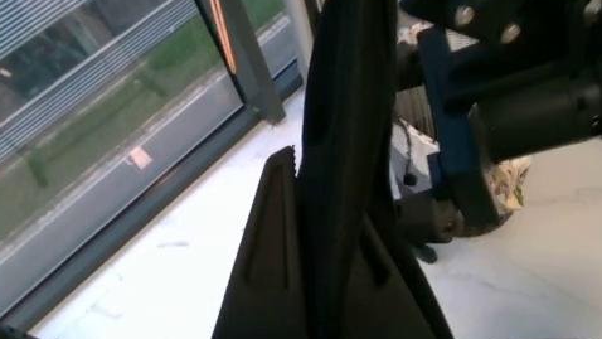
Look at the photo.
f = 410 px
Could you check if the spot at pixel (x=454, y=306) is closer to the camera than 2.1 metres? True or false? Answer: True.
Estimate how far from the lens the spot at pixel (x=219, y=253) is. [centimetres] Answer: Approximately 134.4 centimetres.
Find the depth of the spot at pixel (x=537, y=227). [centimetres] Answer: Maybe 120.2 centimetres.
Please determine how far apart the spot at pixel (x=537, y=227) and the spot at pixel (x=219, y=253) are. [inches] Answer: Around 37.2 inches.
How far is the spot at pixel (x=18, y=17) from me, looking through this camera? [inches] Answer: Looks like 40.1 inches.
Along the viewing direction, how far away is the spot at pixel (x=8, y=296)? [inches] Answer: Estimated at 51.0 inches.
